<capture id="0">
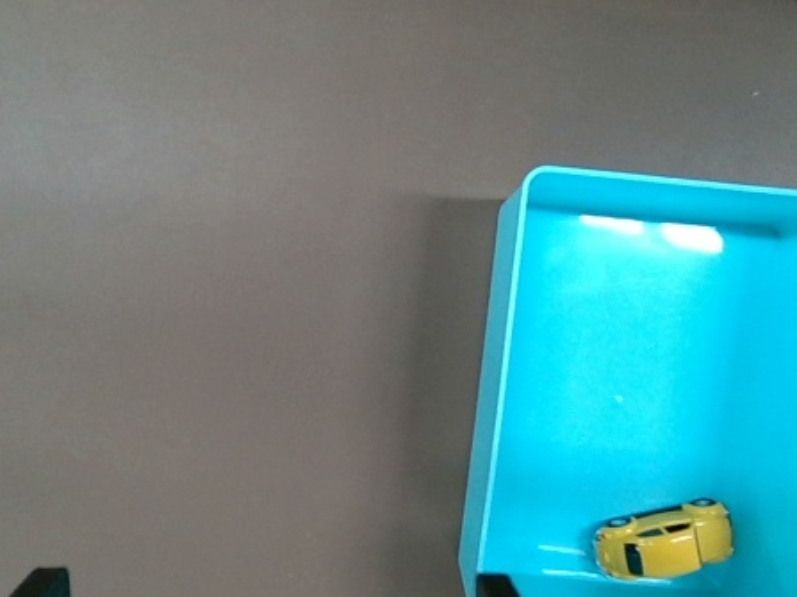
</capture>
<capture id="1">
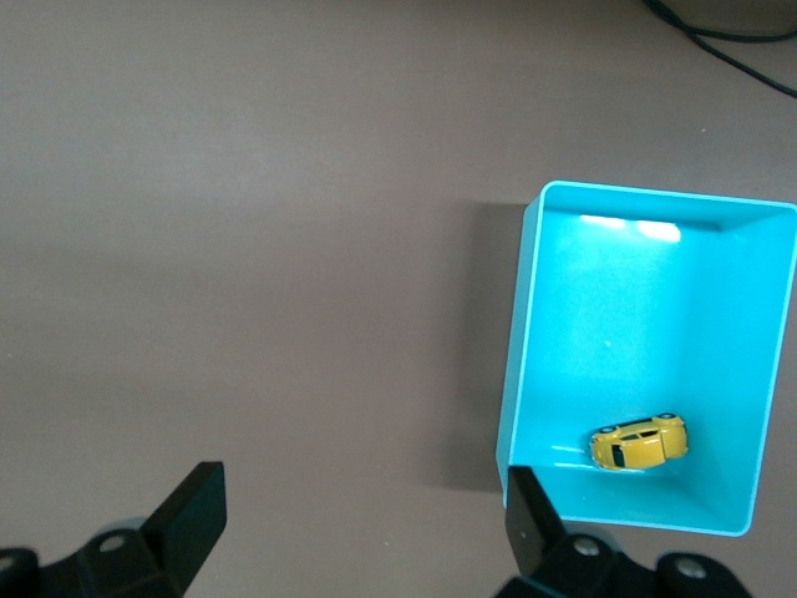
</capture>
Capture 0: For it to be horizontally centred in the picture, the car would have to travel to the left.
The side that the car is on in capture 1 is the right.
